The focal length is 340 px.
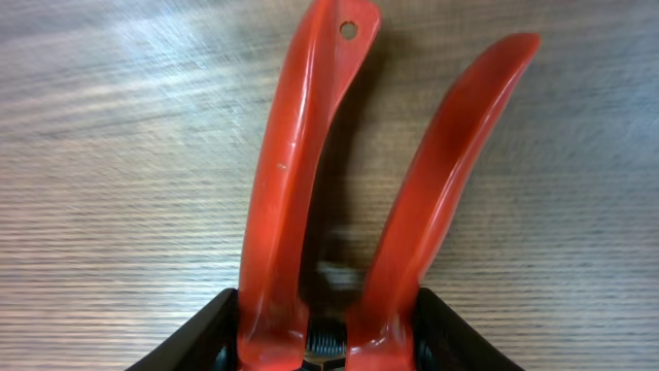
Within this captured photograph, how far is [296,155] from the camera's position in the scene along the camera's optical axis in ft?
0.237

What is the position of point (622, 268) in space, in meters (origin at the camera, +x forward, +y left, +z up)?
(0.105, -0.093, -0.026)

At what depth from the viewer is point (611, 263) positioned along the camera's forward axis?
0.104 metres

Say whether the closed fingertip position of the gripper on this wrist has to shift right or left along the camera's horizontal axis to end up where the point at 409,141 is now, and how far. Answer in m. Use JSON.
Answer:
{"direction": "right", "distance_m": 0.024}

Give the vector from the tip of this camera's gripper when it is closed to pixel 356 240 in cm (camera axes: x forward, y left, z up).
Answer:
(1.1, -0.9, 1.7)

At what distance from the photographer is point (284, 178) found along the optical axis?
0.073 meters

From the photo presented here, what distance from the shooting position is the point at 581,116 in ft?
0.302

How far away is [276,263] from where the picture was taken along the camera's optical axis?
0.248 ft

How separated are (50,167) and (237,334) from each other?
0.081 metres

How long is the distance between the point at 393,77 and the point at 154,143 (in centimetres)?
7.3

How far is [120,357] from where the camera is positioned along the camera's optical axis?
126mm

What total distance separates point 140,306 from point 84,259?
2.5cm

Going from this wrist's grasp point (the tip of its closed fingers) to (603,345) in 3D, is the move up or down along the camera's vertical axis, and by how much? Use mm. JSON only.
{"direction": "down", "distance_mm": 21}

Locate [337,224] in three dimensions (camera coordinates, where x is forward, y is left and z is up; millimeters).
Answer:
(105, -2, -12)

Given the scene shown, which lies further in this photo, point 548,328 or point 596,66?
point 548,328

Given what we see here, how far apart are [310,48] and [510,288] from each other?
97 mm

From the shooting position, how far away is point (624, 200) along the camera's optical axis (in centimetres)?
9.8

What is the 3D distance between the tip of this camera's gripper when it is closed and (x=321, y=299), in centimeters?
1.8

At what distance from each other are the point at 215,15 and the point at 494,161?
88 millimetres

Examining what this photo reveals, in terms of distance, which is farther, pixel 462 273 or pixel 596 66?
pixel 462 273

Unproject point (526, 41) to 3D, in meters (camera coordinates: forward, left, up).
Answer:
(0.077, -0.046, 0.034)

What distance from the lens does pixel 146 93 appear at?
0.097 m

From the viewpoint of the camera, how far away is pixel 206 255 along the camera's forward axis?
111 millimetres

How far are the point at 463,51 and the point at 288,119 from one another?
2.06 inches
